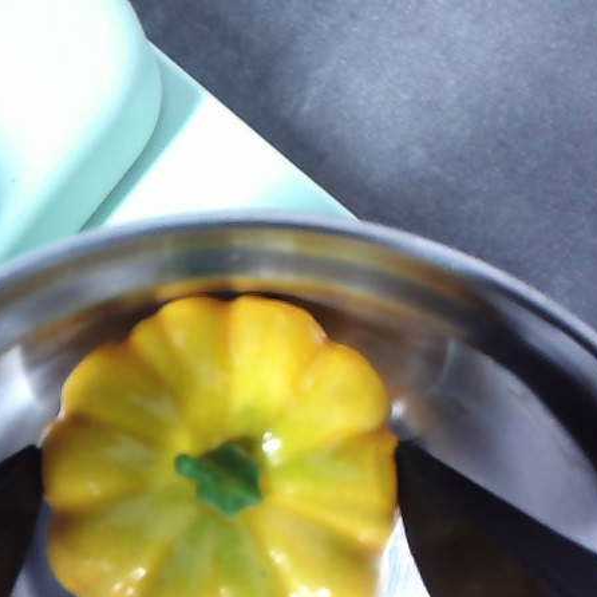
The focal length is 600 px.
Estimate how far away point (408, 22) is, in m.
0.224
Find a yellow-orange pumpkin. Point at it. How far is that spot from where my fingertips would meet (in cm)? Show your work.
Where the fingertips would meet: pixel (222, 464), depth ≈ 12.3 cm
Yellow-orange pumpkin: pixel (221, 469), depth ≈ 10.2 cm
Ahead = object depth - fingertip depth = 10.2 - 12.3 = -2.1 cm
Right of the fingertips ≈ 0.0 cm
Down from the fingertips ≈ -0.4 cm
Total distance = √(ahead² + right² + down²) = √((-2.1)² + 0.0² + (-0.4)²) = 2.1 cm
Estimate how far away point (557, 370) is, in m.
0.118
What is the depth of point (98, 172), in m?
0.155
